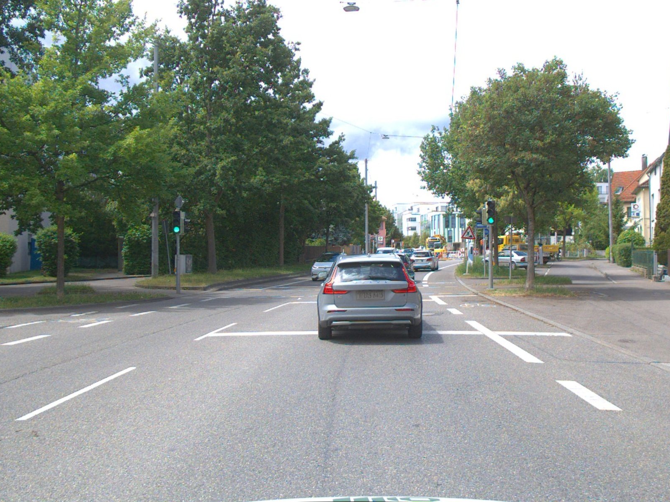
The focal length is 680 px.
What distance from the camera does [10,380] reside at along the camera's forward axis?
8.98 metres

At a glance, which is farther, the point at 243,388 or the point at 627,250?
the point at 627,250

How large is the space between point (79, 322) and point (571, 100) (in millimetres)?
15403

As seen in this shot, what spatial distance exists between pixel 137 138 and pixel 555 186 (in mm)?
13199

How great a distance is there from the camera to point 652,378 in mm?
8367

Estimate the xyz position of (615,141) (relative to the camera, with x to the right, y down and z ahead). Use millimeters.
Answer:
(8512, -3161, 20299)

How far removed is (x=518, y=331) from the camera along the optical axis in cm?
1293

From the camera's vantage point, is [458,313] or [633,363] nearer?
[633,363]

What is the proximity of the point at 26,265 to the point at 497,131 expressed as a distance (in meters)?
32.0

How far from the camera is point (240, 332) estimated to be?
532 inches

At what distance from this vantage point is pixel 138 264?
135ft

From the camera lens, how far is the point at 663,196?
1489 inches

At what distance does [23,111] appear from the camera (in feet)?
70.9

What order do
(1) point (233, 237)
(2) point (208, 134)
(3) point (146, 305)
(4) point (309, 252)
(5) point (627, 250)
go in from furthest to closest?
1. (4) point (309, 252)
2. (5) point (627, 250)
3. (1) point (233, 237)
4. (2) point (208, 134)
5. (3) point (146, 305)

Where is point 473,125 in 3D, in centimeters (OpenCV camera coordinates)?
(443, -382, 2152)

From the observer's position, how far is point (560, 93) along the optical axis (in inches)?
880

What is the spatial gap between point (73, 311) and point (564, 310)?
46.1 feet

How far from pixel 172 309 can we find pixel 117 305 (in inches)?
111

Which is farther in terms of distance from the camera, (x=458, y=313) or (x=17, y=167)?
(x=17, y=167)

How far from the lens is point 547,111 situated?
2094cm

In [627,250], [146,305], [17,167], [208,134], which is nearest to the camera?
[17,167]

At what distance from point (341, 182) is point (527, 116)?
27.9 meters

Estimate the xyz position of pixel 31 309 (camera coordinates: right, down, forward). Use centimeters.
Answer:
(-895, 165, 2014)
